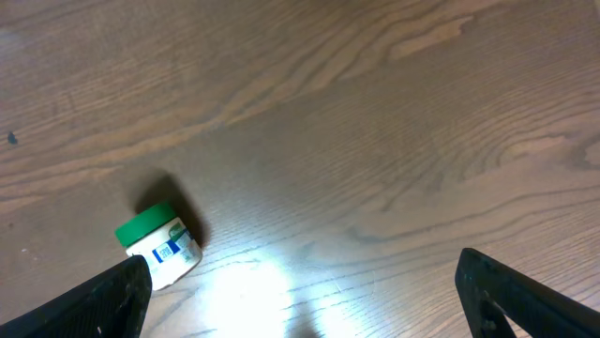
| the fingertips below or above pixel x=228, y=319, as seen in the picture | above |
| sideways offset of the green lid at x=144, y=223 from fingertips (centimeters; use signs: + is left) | +16.7 |
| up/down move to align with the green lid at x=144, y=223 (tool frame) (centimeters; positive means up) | -12.0 |
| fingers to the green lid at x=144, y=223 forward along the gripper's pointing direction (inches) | 7.9 |
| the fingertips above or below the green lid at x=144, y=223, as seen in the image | below |
